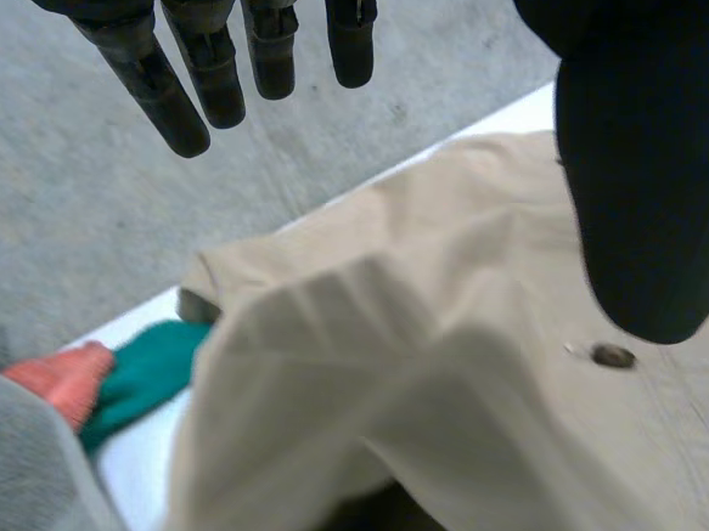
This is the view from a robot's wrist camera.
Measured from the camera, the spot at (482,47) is 77.2 centimetres away.
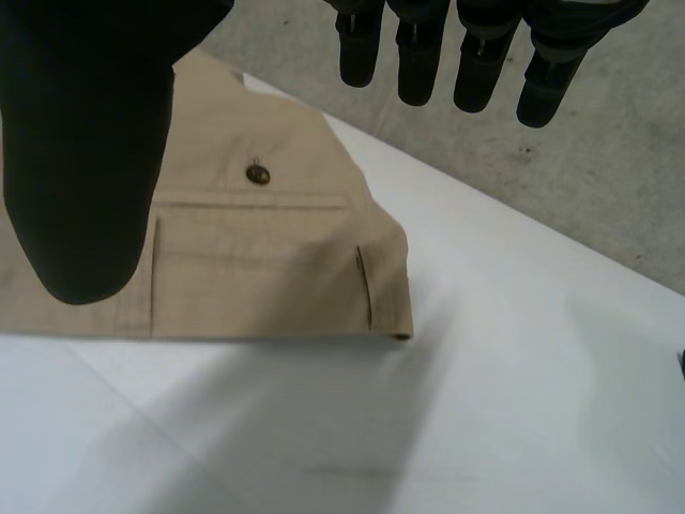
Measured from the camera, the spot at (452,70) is 57.1 centimetres away.
